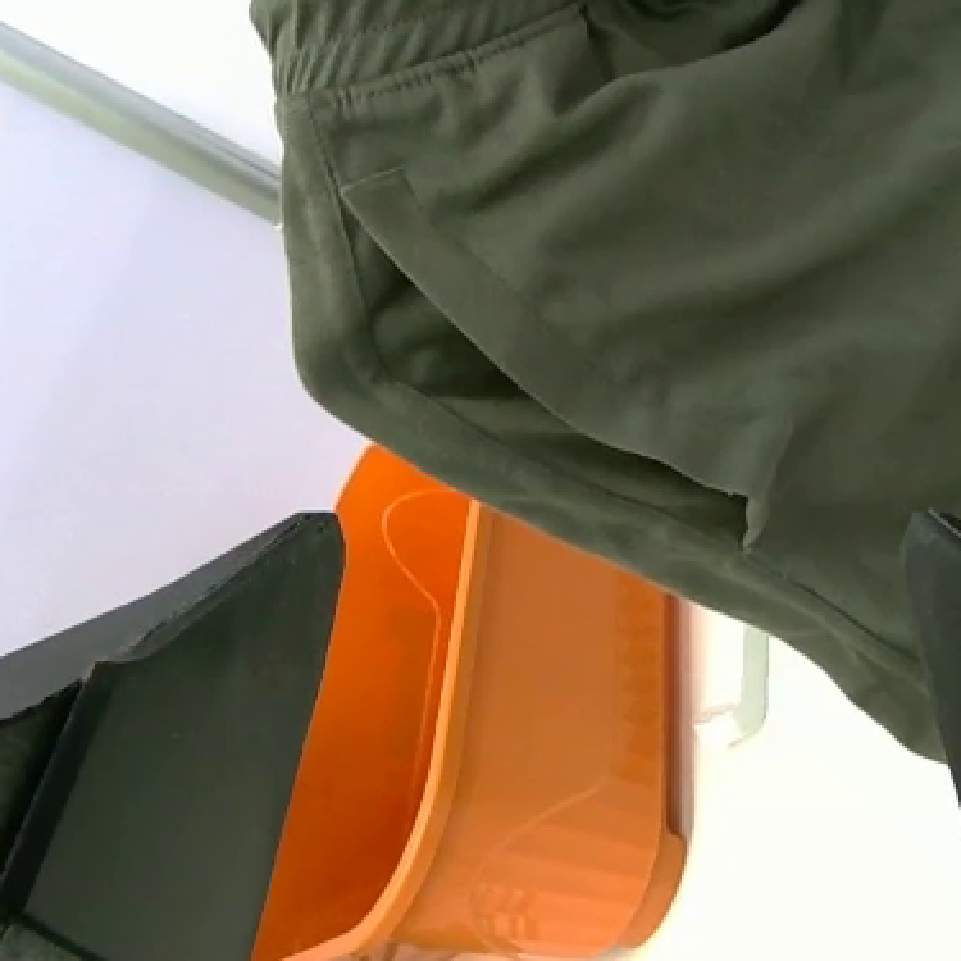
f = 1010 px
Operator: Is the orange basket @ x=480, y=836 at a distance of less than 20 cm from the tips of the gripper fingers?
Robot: no
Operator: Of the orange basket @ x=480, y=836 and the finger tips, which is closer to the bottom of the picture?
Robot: the orange basket @ x=480, y=836
